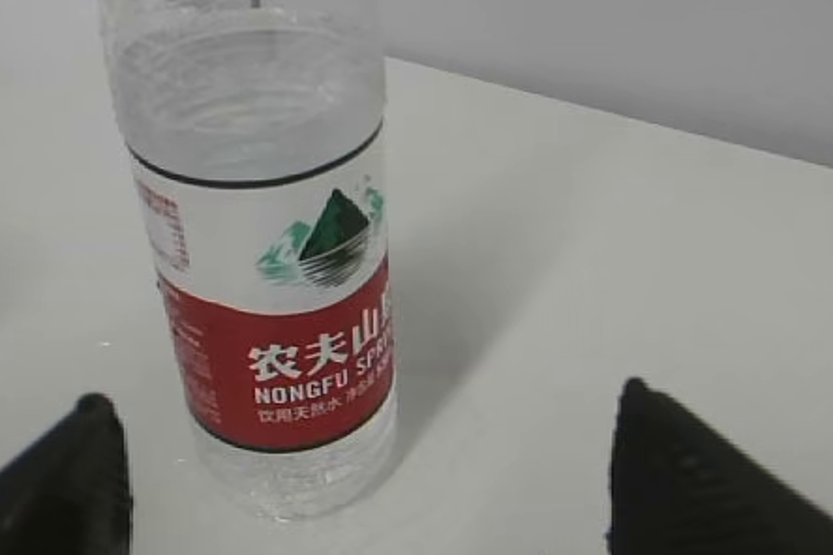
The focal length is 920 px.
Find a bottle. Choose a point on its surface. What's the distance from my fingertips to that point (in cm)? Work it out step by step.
Where the fingertips would meet: pixel (368, 453), depth: about 12.1 cm
Bottle: pixel (237, 4), depth: about 18.8 cm
Forward = object depth - fingertip depth = 18.8 - 12.1 = 6.7 cm
Right of the fingertips: about -2.7 cm
Down from the fingertips: about -7.8 cm
Straight-line distance = sqrt(forward^2 + right^2 + down^2) = sqrt(6.7^2 + (-2.7)^2 + (-7.8)^2) = 10.6 cm
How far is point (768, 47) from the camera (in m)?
0.43
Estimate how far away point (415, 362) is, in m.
0.33
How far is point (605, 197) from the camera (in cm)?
40.8
